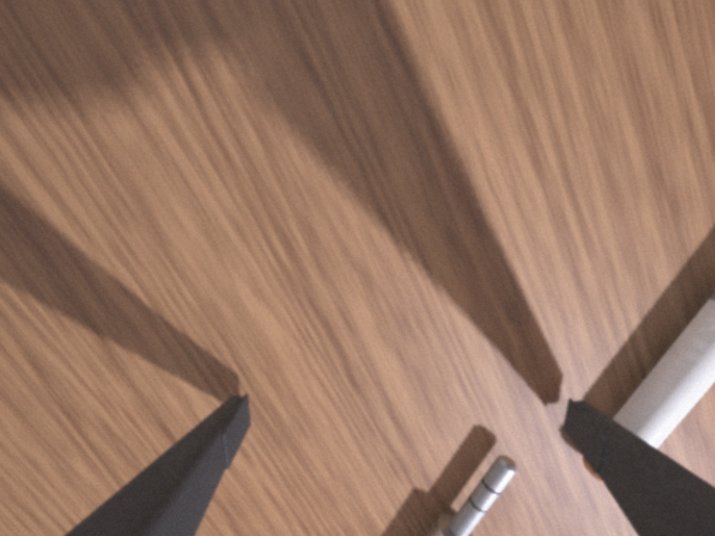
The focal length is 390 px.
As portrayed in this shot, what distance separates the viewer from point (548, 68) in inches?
3.62

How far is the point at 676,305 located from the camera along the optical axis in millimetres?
103

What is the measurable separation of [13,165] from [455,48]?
0.360ft

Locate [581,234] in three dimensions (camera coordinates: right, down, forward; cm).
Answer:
(5.9, -0.8, 10.0)

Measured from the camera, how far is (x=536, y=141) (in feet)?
0.313

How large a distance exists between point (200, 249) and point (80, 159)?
34mm

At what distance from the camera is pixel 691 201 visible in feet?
0.318

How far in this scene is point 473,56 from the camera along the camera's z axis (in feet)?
0.302

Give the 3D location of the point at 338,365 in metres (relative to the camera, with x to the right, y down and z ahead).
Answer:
(-0.005, 0.028, 0.111)

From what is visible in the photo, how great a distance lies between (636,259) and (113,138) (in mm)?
136

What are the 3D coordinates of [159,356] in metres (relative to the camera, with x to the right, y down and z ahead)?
(-0.056, 0.026, 0.112)

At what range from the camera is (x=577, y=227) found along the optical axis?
3.91 inches

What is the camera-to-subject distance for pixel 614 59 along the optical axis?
0.298ft

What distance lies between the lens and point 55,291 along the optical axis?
109mm

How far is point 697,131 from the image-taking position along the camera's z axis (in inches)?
3.67
